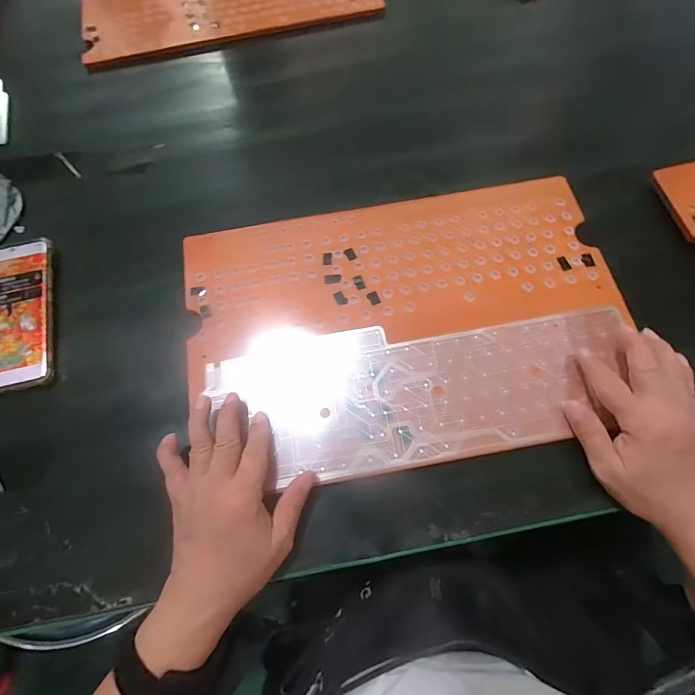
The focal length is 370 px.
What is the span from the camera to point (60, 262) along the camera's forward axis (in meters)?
0.40

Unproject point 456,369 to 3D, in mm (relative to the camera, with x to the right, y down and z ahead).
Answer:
(103, 20, 347)

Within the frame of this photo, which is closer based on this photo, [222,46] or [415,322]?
[415,322]

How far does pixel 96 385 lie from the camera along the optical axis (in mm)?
379

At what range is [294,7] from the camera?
20.79 inches

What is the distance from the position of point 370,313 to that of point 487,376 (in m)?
0.13

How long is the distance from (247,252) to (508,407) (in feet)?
0.99

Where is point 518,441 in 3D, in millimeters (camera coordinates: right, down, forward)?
(150, 82, 324)

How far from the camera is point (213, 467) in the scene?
292 mm

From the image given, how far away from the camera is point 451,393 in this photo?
0.34 metres

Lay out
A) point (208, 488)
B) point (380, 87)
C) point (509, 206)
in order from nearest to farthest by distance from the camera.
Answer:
point (208, 488)
point (509, 206)
point (380, 87)

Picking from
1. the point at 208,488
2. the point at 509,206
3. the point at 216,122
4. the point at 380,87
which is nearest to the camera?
the point at 208,488

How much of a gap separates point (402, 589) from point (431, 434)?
0.15m

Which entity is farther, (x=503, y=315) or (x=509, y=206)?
(x=509, y=206)

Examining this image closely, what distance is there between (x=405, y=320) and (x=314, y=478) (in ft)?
0.56

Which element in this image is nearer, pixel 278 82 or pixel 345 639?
pixel 345 639

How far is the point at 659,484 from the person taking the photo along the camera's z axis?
0.28 m

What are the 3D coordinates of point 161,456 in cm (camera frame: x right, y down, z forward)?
(-15.1, 8.8, 29.8)

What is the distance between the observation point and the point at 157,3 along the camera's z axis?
53.9 centimetres

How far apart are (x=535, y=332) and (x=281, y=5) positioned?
0.58 m

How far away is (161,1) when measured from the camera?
0.54 metres

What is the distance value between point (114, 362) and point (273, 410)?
18.8cm

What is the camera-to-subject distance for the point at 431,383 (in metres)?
0.34
